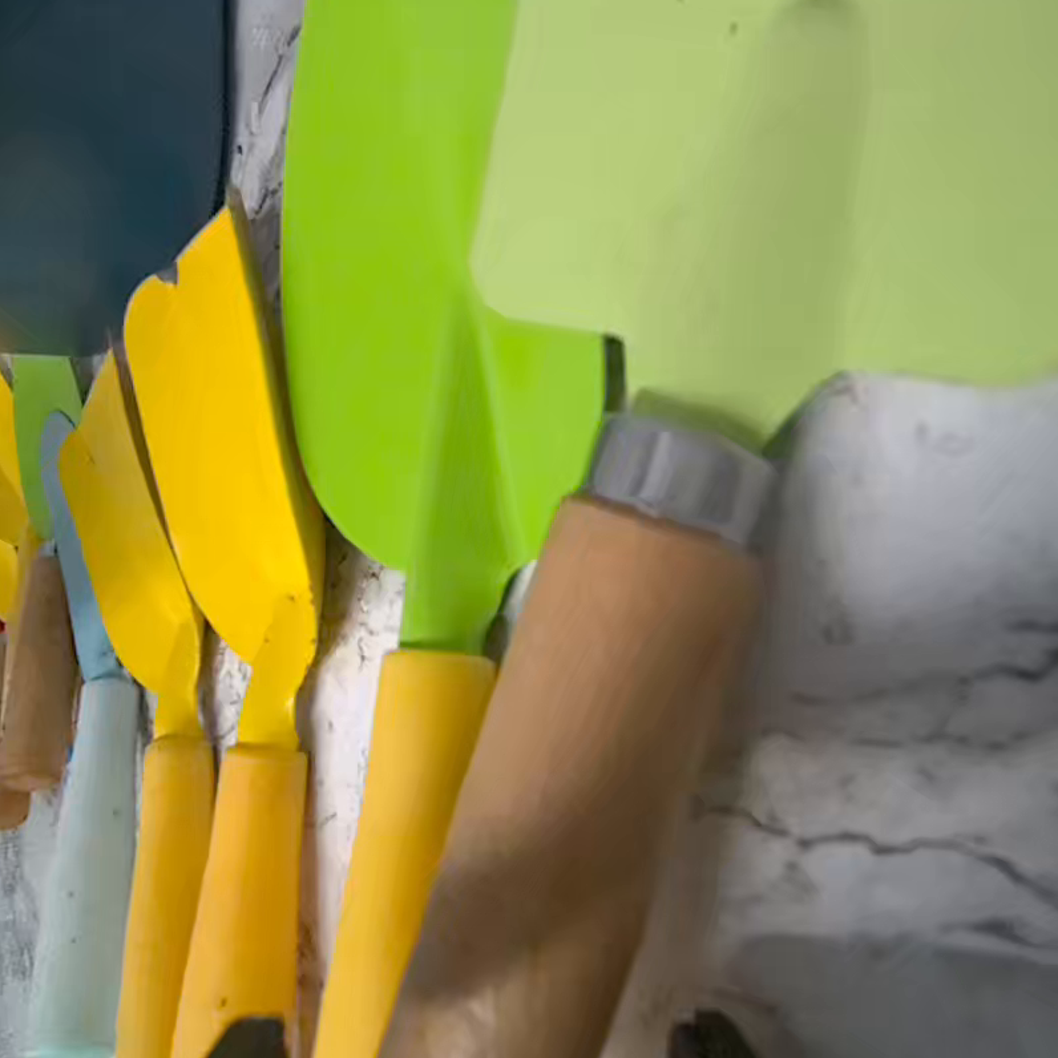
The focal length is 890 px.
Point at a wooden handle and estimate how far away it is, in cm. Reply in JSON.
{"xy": [643, 600], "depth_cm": 8.7}
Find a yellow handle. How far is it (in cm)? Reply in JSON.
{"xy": [174, 832], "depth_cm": 22.6}
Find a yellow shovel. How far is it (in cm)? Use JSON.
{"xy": [209, 388], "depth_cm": 19.2}
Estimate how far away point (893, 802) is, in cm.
8.3
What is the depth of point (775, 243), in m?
0.087
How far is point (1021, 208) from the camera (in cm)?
7.2
